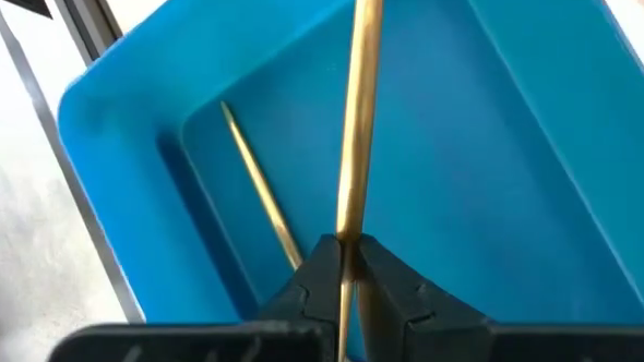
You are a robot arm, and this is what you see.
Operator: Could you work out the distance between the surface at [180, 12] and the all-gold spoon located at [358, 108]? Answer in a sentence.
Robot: The distance from the surface at [180, 12] to the all-gold spoon located at [358, 108] is 88 millimeters.
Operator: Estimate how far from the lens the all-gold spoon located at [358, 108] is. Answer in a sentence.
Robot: The z-distance from the camera to the all-gold spoon located at [358, 108] is 92 millimeters.
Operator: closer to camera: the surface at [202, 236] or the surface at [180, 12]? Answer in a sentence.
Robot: Of the surface at [202, 236] and the surface at [180, 12], the lower depth value goes to the surface at [180, 12].
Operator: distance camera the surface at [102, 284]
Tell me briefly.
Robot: The depth of the surface at [102, 284] is 1381 millimeters.
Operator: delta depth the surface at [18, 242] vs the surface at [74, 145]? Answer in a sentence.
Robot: The extra depth of the surface at [18, 242] over the surface at [74, 145] is 1347 millimeters.
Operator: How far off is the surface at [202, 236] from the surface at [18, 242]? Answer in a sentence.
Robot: Between the surface at [18, 242] and the surface at [202, 236], the distance is 1833 millimeters.
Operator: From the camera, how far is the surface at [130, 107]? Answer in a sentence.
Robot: Measured from the camera, the surface at [130, 107] is 172 millimeters away.
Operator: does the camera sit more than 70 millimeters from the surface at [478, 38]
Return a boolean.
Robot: True
